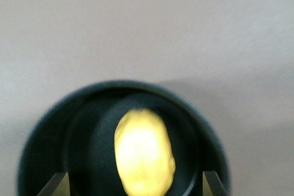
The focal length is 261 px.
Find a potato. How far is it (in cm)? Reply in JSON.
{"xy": [145, 155], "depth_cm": 24.1}
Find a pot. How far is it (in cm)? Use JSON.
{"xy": [44, 147], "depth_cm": 24.8}
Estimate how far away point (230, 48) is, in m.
0.293
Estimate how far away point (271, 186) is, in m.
0.292
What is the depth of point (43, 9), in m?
0.300
